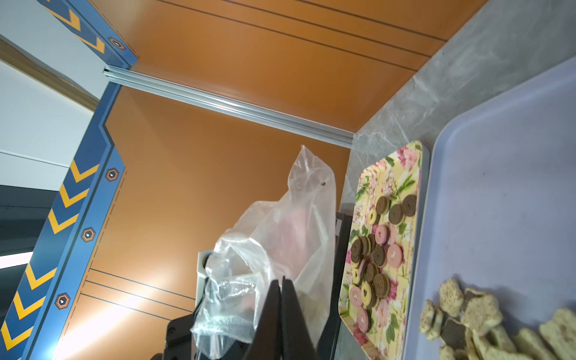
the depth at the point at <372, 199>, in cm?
About 42 cm.
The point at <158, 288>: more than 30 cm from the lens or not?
Yes.
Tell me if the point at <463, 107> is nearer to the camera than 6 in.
No.
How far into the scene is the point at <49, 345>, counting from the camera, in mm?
Its depth is about 611 mm.
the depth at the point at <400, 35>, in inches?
It's roughly 14 in from the lens.
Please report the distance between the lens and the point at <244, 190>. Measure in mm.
Around 713 mm.
